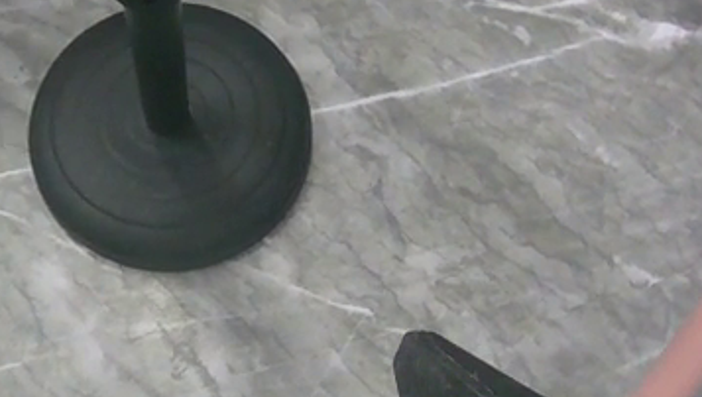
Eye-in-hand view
depth reading for point (339, 138): 13.5 in.
point (219, 319) z distance from camera: 12.2 in.
point (136, 327) depth value: 11.9 in.
point (463, 57) observed depth: 14.3 in.
lens-to-point (616, 378) distance: 12.7 in.
